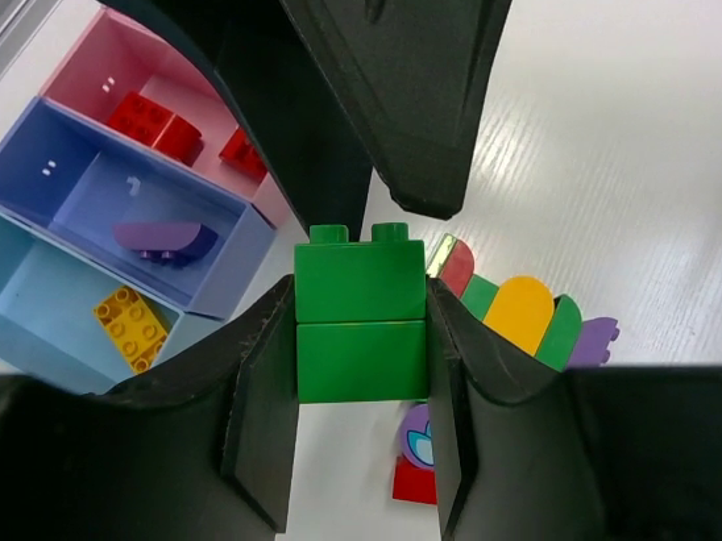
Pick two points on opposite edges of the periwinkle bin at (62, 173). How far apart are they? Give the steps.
Real size ≈ 17.9 cm
Edge pixels: (3, 142), (252, 277)
Size in pixels = √((252 − 3)² + (277 − 142)²) = 283 px
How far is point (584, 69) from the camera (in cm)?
40.7
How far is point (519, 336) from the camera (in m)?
0.327
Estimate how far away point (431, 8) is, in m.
0.092
